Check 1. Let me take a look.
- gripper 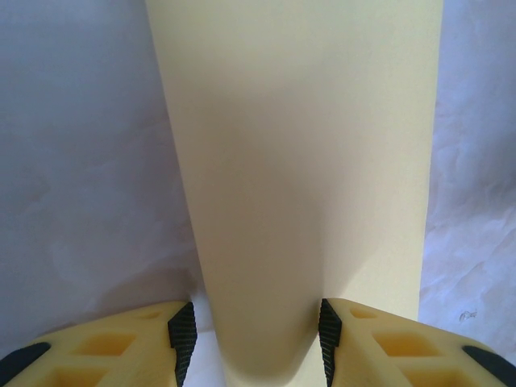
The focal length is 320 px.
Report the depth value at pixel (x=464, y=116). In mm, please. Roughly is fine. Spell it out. One hundred sixteen millimetres
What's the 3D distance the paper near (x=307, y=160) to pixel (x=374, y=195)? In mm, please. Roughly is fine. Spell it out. Thirty-two millimetres
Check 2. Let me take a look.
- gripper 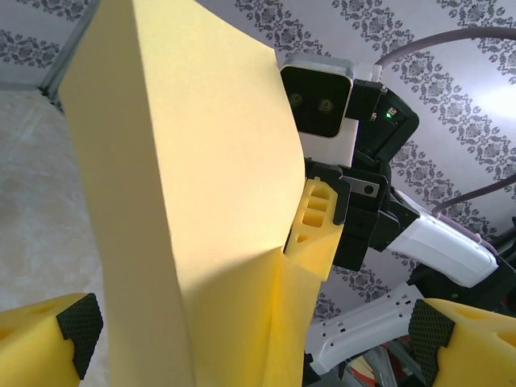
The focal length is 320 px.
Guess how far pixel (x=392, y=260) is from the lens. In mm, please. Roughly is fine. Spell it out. Seven hundred thirty-four millimetres
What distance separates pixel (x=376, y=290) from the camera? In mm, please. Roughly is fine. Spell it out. Seven hundred sixty-two millimetres
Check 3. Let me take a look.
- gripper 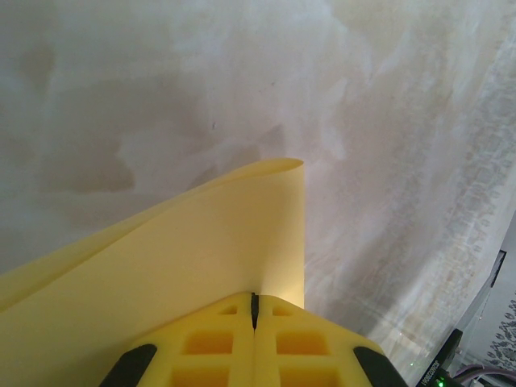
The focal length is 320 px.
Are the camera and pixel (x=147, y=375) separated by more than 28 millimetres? Yep
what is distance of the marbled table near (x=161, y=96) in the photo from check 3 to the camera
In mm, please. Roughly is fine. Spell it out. Fifty-seven millimetres
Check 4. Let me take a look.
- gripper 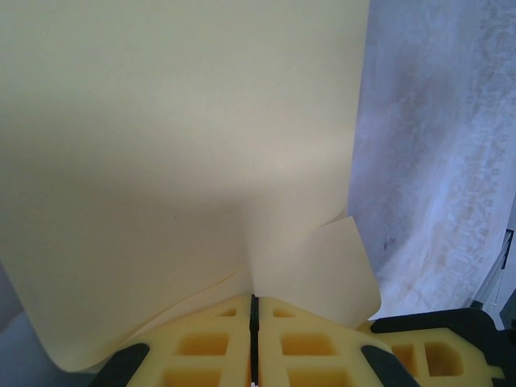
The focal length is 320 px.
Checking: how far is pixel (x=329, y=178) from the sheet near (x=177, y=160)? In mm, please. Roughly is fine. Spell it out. Sixty millimetres
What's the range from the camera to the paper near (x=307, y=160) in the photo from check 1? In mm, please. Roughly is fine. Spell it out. Ninety-three millimetres
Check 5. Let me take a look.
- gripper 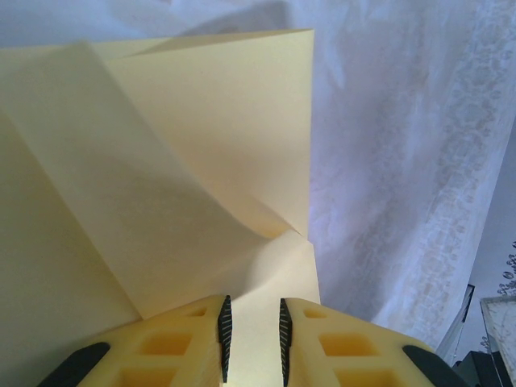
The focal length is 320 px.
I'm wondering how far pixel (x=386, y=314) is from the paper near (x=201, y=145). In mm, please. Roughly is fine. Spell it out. Two hundred eight millimetres
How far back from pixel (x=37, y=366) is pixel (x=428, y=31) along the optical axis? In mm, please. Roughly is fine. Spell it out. Ninety-two millimetres
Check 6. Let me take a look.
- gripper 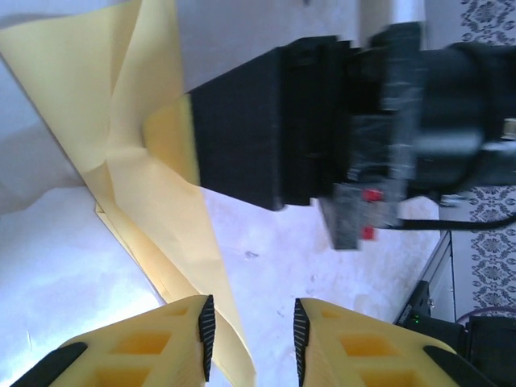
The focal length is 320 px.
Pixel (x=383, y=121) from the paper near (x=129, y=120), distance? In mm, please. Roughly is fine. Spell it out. One hundred eight millimetres
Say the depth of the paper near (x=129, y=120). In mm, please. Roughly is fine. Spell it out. One hundred forty-two millimetres
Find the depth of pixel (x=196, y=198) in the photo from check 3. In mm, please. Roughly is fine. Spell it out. Sixty-nine millimetres
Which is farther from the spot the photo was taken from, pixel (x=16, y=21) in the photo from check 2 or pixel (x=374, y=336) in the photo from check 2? Pixel (x=16, y=21) in the photo from check 2
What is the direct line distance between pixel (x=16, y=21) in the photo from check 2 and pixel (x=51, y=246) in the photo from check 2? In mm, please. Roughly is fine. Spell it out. Four hundred fifty-nine millimetres
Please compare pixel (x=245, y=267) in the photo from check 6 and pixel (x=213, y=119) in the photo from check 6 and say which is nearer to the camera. Pixel (x=213, y=119) in the photo from check 6
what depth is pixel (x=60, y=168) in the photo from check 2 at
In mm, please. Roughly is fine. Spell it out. Six hundred six millimetres
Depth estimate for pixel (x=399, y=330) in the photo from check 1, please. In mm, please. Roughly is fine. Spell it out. Seventy-one millimetres
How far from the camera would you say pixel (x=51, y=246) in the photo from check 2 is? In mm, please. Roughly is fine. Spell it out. Four hundred seventy-five millimetres
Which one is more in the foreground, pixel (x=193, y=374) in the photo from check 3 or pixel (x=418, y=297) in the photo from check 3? Pixel (x=193, y=374) in the photo from check 3
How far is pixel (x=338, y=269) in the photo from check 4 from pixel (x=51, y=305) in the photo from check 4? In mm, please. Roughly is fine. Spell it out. One hundred one millimetres
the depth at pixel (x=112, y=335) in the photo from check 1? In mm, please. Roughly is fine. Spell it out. Seventy-two millimetres
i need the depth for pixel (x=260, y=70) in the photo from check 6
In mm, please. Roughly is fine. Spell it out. One hundred eight millimetres
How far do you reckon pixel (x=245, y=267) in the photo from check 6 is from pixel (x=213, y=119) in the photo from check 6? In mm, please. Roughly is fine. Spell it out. One hundred ten millimetres
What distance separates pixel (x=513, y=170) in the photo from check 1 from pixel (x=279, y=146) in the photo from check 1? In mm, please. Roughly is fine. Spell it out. One hundred twenty millimetres
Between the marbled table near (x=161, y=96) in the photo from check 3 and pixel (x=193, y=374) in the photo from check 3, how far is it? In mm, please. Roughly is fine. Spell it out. Fifty-two millimetres
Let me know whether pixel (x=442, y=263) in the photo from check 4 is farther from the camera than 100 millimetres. Yep
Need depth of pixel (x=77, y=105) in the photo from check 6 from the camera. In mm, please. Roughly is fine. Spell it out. One hundred twenty-six millimetres
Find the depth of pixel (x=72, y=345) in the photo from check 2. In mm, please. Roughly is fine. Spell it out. Eighty-two millimetres
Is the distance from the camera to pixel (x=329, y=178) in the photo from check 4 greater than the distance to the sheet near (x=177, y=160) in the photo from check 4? Yep
